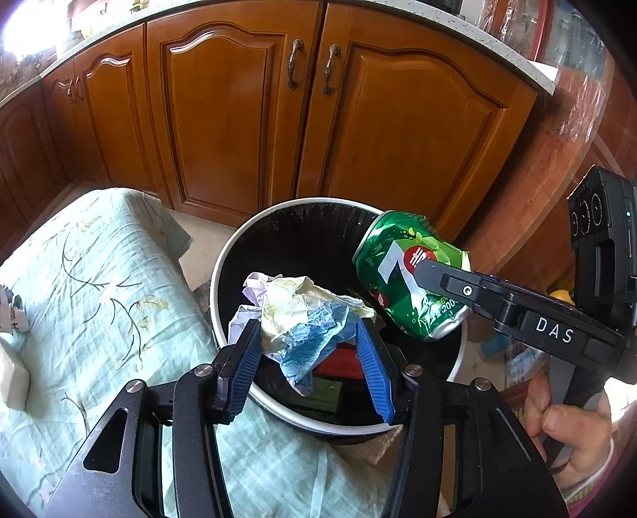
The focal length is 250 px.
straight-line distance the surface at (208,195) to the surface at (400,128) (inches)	22.8
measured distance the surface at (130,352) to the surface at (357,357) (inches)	7.8
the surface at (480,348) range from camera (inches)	27.0
